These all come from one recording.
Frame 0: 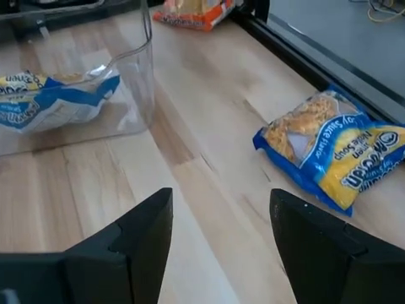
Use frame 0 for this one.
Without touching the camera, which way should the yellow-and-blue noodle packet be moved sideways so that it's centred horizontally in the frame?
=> left
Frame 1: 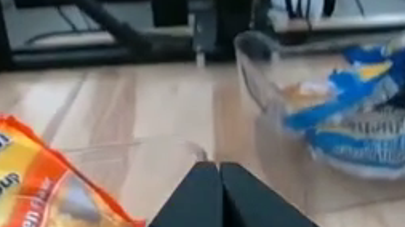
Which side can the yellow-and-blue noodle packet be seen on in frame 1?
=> right
